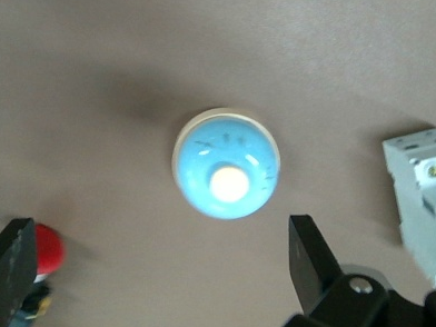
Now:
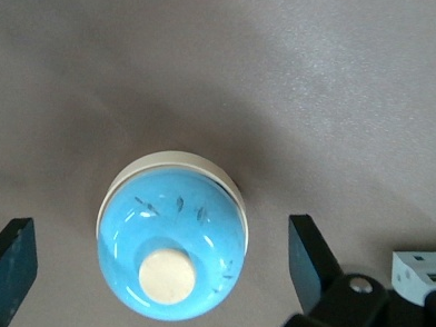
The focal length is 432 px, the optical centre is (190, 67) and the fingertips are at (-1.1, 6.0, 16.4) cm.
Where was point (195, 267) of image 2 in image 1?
[246, 174]
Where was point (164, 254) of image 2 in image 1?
[224, 169]
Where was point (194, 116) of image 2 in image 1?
[220, 80]
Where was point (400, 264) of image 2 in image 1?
[388, 147]
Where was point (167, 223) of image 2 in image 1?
[221, 151]
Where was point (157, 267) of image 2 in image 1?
[222, 178]
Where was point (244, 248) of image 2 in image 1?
[276, 158]
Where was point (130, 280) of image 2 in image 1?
[206, 194]
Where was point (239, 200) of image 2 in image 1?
[266, 129]
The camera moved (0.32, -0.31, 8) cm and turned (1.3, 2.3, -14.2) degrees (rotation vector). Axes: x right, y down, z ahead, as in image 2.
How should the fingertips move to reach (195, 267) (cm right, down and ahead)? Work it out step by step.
Same point in image 1: (246, 174)
Lens distortion: small
With the camera's turn undone = (246, 174) rotated by (-1.3, -2.3, 14.2) degrees = (200, 192)
Parallax in y = 192 - 267 = -75 px
Pixels from centre = 192 - 67 = 125 px
Depth = (focal length * move down - pixels from centre * move ahead) / parallax = (432 * (-0.31) - 125 * 8) / (-75) = (-133.92 - 1000) / (-75) = -1133.92 / (-75) = 15.1 cm
Right of the camera = (x - centre x) * depth / focal length = (195 - 190) * 15.1 / 432 = 0.2 cm
Down from the camera = (y - centre y) * depth / focal length = (267 - 67) * 15.1 / 432 = 7.0 cm
From the fingertips = (right, down, depth) - fingertips = (0.2, 7.0, 15.1) - (-1.1, 6.0, 16.4) = (1.3, 1.0, -1.3) cm
Would the fingertips close on that exact spot? yes
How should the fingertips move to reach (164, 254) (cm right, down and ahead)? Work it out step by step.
Same point in image 1: (224, 169)
Lens distortion: small
With the camera's turn undone = (224, 169) rotated by (-1.3, -2.3, 14.2) degrees = (180, 182)
Parallax in y = 182 - 254 = -72 px
Pixels from centre = 182 - 67 = 115 px
Depth = (focal length * move down - pixels from centre * move ahead) / parallax = (432 * (-0.31) - 115 * 8) / (-72) = (-133.92 - 920) / (-72) = -1053.92 / (-72) = 14.6 cm
Right of the camera = (x - centre x) * depth / focal length = (164 - 190) * 14.6 / 432 = -0.9 cm
Down from the camera = (y - centre y) * depth / focal length = (254 - 67) * 14.6 / 432 = 6.3 cm
From the fingertips = (right, down, depth) - fingertips = (-0.9, 6.3, 14.6) - (-1.1, 6.0, 16.4) = (0.2, 0.3, -1.8) cm
Would the fingertips close on that exact spot? yes
